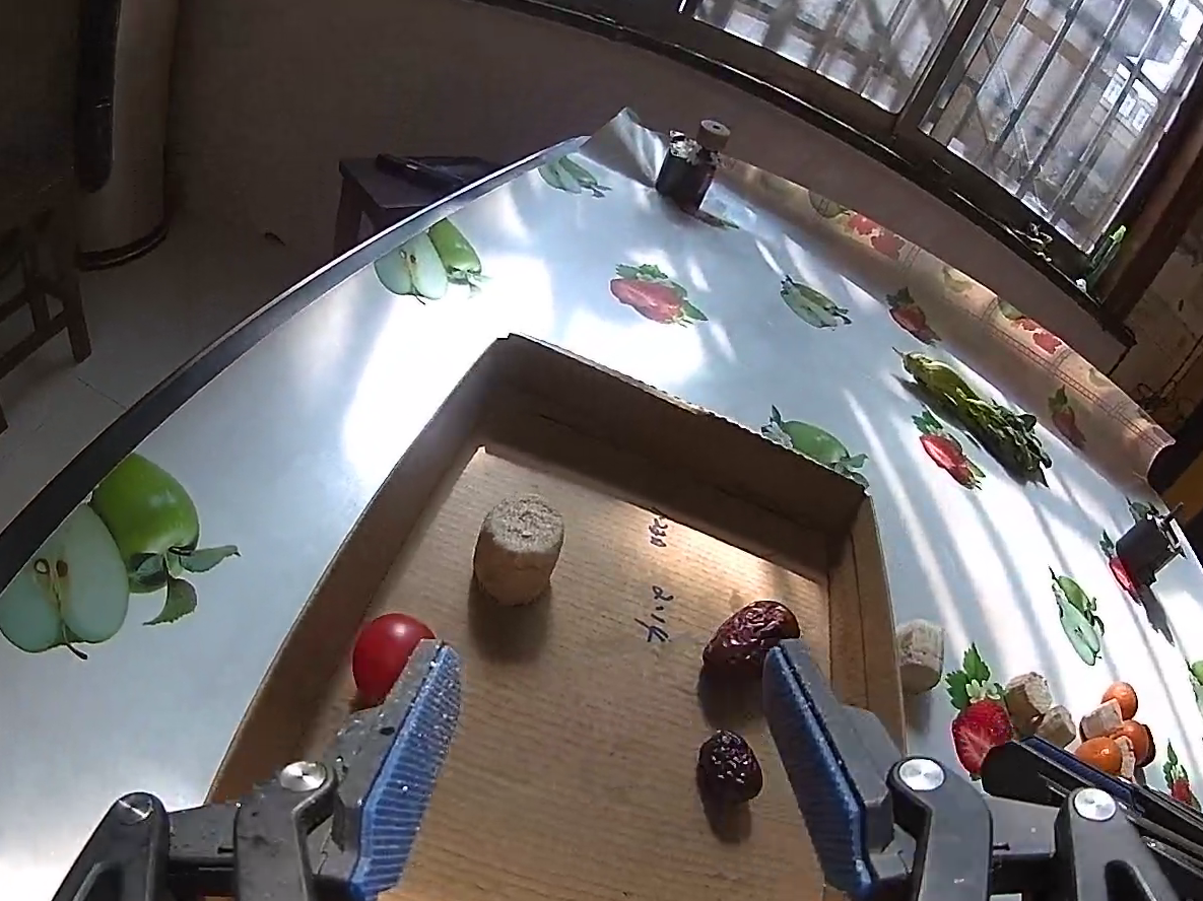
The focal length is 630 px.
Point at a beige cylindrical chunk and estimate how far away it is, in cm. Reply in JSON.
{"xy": [522, 533], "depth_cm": 21.9}
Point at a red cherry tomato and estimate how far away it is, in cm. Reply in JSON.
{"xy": [387, 643], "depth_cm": 17.8}
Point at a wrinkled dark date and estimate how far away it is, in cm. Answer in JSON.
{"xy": [742, 643], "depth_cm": 22.8}
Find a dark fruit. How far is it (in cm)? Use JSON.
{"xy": [730, 771], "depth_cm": 19.9}
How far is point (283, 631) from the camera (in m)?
0.194
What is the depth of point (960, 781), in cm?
7.1
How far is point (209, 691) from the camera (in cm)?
16.7
